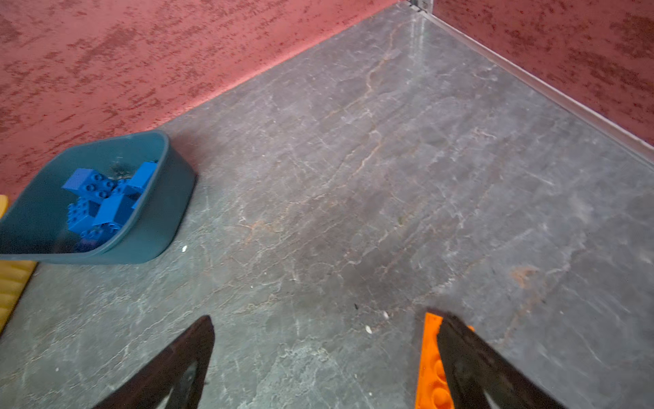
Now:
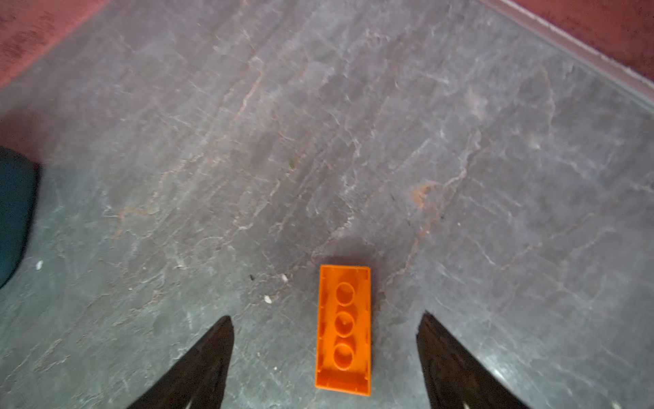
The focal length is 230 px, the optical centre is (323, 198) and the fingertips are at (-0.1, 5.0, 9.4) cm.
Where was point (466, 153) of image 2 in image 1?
[570, 250]
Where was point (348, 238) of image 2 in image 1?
[448, 296]
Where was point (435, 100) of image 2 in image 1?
[539, 197]
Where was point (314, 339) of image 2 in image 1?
[410, 378]
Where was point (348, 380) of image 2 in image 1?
out of view
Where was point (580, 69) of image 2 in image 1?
out of view
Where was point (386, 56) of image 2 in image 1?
[492, 151]
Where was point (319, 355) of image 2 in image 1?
[418, 394]
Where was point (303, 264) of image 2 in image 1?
[404, 308]
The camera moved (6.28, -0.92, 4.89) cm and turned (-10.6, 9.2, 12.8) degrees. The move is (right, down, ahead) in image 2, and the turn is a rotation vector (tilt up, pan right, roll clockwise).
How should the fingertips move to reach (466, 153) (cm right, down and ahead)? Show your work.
Match in image 1: (570, 250)
Lens distortion: small
With the camera's turn undone = (570, 250) rotated by (10.6, -9.2, -12.8) degrees = (501, 159)
Disparity in x = 501 − 466 = 35 px
Pixels from centre = 501 − 323 = 178 px
Depth = (focal length × move right − pixels from centre × move ahead) ÷ disparity = (230 × 6.28 − 178 × 4.89) ÷ 35 = (1444.4 − 870.42) ÷ 35 = 573.98 ÷ 35 = 16.4 cm
Right of the camera ≈ 10.3 cm
Down from the camera ≈ -2.9 cm
Offset = (right, down, depth) − fingertips = (10.3, -2.9, 16.4) − (-0.1, 5.0, 9.4) = (10.4, -7.9, 7.0) cm
Between the fingers? no
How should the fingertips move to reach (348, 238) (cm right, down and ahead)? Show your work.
Match in image 1: (448, 296)
Lens distortion: small
With the camera's turn undone = (448, 296) rotated by (10.6, -9.2, -12.8) degrees = (411, 222)
Disparity in x = 411 − 348 = 63 px
Pixels from centre = 411 − 323 = 88 px
Depth = (focal length × move right − pixels from centre × move ahead) ÷ disparity = (230 × 6.28 − 88 × 4.89) ÷ 63 = (1444.4 − 430.32) ÷ 63 = 1014.08 ÷ 63 = 16.1 cm
Right of the camera ≈ 1.8 cm
Down from the camera ≈ 2.6 cm
Offset = (right, down, depth) − fingertips = (1.8, 2.6, 16.1) − (-0.1, 5.0, 9.4) = (1.9, -2.4, 6.7) cm
Between the fingers? no
